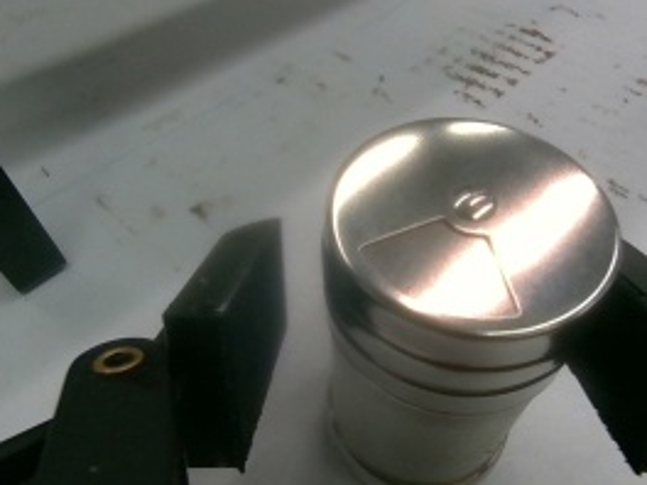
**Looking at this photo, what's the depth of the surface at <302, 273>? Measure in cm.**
16.3

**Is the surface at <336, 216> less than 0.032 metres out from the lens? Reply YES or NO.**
NO

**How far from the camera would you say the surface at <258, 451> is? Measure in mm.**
130

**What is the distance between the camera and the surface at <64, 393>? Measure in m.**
0.064

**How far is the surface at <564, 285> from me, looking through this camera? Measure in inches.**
2.5

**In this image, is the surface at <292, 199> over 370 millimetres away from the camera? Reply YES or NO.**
NO

